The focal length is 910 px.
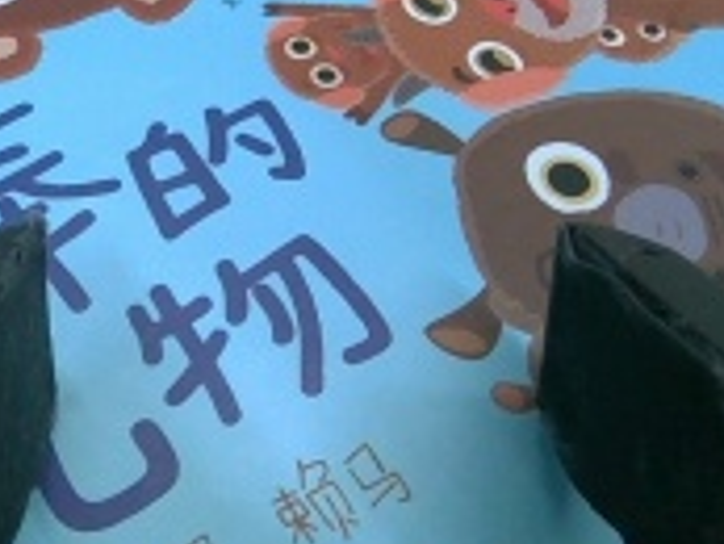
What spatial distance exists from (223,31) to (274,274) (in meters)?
0.04

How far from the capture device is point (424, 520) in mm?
103

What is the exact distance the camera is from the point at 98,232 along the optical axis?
0.12 meters

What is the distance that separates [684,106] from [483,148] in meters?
0.03

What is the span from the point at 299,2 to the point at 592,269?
3.04 inches

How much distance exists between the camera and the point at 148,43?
0.14 metres

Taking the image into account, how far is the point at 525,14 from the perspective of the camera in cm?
14.8

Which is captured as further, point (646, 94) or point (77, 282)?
point (646, 94)

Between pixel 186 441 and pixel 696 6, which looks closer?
pixel 186 441

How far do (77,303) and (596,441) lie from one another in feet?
0.20

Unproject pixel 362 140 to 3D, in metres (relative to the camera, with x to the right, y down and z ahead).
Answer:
(0.000, -0.019, 0.130)

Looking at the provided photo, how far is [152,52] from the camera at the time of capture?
13.4 cm

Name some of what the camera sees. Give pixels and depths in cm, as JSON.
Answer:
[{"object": "cover", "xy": [219, 73], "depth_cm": 13.4}]

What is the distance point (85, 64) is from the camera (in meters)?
0.13

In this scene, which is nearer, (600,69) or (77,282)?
(77,282)

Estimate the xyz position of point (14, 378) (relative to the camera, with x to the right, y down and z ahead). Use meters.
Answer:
(-0.031, 0.009, 0.077)

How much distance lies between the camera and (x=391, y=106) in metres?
0.13

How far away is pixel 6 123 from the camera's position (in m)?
0.12
